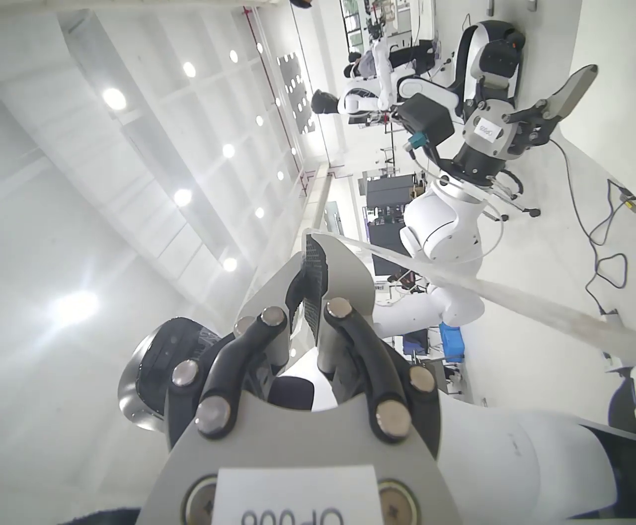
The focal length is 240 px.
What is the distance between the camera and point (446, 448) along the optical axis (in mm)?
368

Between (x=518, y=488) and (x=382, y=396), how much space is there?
537 millimetres

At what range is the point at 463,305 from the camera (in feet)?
1.58

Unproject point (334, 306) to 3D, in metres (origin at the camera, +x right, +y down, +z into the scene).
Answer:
(0.009, 0.019, 0.087)

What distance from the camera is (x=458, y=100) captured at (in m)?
1.72

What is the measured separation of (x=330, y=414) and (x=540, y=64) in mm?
2177

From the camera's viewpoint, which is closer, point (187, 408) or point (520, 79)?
point (187, 408)

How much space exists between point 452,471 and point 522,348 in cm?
194.8

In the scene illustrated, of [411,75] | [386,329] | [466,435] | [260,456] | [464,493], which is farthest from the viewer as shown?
[411,75]

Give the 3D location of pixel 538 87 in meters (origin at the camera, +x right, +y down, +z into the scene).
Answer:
(1.427, -1.030, 1.315)

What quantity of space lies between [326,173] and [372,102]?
6112 mm

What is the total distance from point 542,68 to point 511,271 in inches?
56.00

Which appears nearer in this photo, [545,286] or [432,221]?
[432,221]

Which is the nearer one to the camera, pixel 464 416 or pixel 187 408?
pixel 187 408

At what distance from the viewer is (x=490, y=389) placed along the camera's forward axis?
7.593ft

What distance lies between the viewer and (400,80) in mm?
1735

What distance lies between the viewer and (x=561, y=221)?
128.4 centimetres

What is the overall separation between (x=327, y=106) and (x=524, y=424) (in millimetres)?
2310

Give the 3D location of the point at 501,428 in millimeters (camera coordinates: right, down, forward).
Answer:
(349, 318, 396)

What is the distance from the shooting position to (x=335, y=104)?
6.624 ft

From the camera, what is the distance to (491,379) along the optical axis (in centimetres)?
225.8

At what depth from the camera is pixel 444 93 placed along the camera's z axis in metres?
1.71

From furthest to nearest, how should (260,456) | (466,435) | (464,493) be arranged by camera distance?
1. (466,435)
2. (464,493)
3. (260,456)
